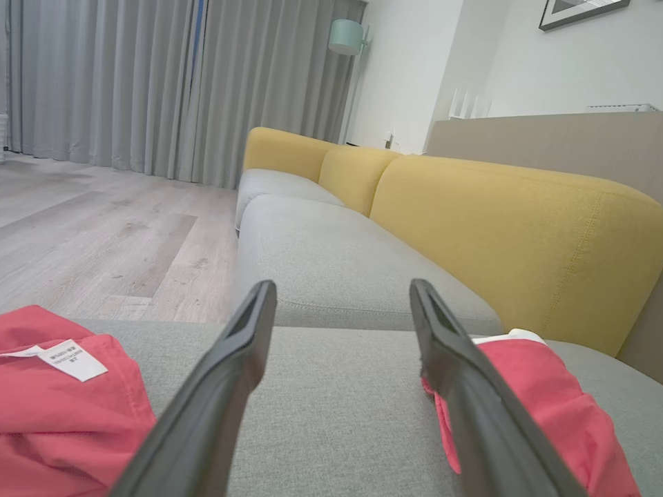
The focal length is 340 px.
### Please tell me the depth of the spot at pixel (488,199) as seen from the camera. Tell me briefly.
The depth is 931 mm.

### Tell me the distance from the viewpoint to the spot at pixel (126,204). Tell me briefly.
2157 mm.

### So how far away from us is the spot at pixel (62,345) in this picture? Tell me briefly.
222 mm.

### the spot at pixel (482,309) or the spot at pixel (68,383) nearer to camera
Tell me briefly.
Looks like the spot at pixel (68,383).

